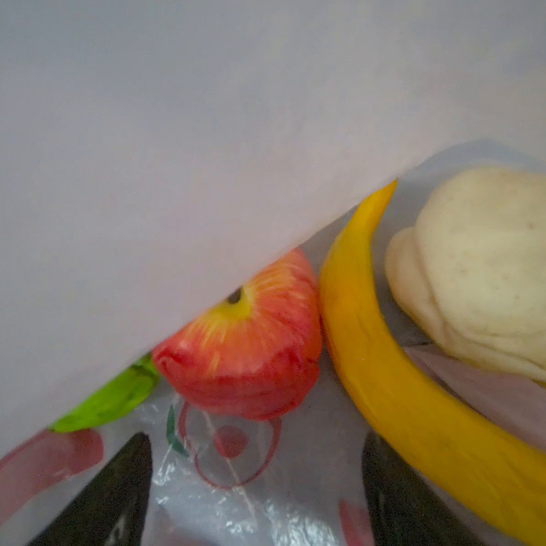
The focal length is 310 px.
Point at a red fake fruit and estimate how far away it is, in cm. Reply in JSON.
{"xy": [239, 361], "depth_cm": 9.1}
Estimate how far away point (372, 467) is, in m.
0.09
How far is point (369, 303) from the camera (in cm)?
12.7
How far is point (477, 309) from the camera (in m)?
0.10
